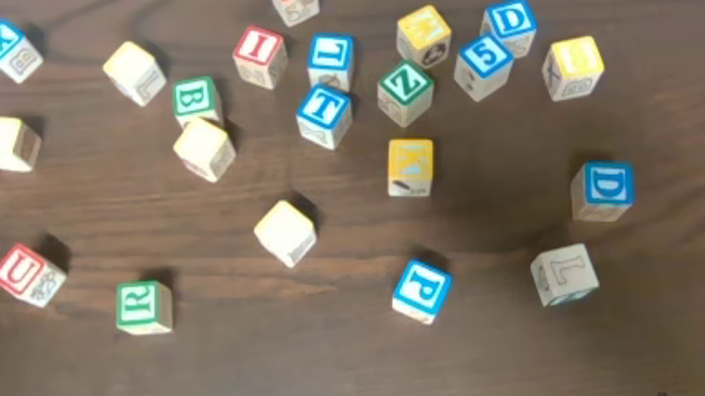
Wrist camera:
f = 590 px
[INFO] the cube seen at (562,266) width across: 1.4 inches.
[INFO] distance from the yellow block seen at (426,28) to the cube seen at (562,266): 8.0 inches.
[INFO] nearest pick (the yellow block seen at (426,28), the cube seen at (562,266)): The cube.
